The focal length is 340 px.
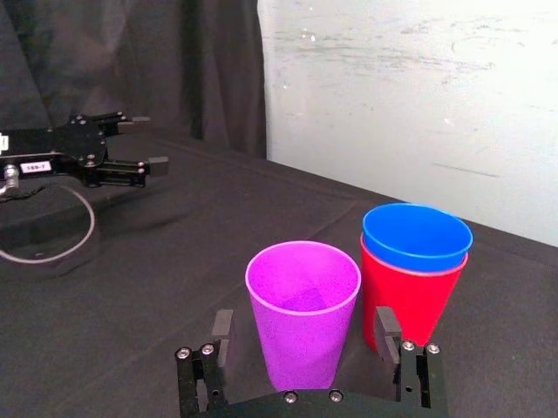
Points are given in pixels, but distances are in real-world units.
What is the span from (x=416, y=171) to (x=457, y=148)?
3.70 inches

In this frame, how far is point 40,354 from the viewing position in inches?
9.50

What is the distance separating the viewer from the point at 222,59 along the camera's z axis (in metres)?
0.819

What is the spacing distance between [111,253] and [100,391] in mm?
164

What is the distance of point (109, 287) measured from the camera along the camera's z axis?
0.998 feet

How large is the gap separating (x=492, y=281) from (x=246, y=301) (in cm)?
21.9

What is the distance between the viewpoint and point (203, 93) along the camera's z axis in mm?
838

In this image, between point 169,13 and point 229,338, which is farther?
point 169,13

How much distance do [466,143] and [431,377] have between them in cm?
60.5

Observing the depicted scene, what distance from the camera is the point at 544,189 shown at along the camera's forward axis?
0.580 meters

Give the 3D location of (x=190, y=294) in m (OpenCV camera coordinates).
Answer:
(-0.079, 0.069, 0.295)

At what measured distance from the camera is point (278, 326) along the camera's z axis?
0.569 ft

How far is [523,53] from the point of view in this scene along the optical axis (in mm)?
535

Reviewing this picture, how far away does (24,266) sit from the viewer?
333 millimetres

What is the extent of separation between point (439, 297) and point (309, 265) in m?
0.081

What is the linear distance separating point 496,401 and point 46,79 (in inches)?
32.25

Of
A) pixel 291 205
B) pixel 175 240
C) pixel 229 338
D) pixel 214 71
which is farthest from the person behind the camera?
pixel 214 71

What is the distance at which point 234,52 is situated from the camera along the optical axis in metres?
0.816

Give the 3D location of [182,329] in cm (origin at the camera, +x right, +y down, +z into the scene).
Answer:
(-7.6, 8.8, 26.1)

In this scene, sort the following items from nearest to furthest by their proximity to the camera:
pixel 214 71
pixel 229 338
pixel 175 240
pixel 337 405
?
pixel 337 405 → pixel 229 338 → pixel 175 240 → pixel 214 71

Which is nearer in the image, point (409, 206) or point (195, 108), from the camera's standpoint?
point (409, 206)

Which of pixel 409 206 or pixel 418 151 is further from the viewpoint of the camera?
pixel 418 151

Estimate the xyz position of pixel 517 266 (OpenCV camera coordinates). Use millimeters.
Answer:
(223, 50, 322)
